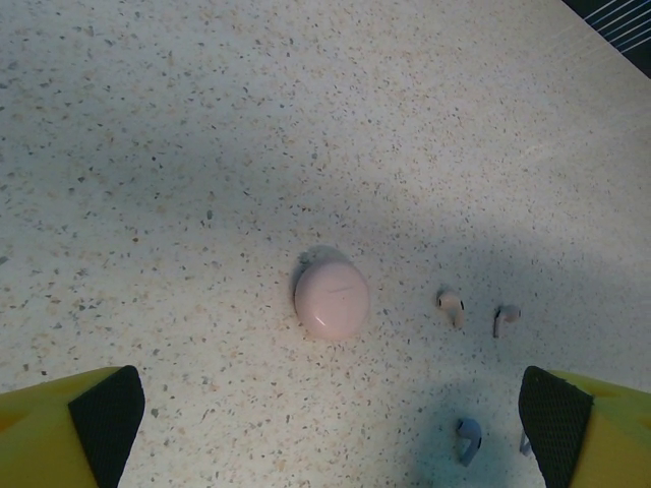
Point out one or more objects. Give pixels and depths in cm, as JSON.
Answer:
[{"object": "shut pink charging case", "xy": [332, 298], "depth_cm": 23.2}, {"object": "purple bud", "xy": [467, 439], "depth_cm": 29.8}]

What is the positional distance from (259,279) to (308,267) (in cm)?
3.4

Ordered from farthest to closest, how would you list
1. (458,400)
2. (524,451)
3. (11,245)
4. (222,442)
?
(524,451)
(458,400)
(222,442)
(11,245)

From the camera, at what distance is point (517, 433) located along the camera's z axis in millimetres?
330

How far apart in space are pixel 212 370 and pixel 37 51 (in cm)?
18.2

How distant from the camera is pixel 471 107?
37.7 cm

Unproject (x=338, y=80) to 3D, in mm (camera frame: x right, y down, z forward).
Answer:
(9, -120, 292)

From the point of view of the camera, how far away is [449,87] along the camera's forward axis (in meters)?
0.363

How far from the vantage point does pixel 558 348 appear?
1.258 feet

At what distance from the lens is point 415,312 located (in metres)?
0.293

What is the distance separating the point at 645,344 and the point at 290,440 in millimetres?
490

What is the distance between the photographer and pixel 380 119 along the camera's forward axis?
309mm

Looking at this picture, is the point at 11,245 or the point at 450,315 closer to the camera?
the point at 11,245

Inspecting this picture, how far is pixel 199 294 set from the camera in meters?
0.213

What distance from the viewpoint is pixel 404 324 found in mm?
285

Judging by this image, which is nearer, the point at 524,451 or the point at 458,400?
the point at 458,400

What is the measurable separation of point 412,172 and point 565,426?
25.7 centimetres

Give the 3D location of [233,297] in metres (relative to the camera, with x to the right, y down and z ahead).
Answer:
(-0.052, 0.030, 0.223)
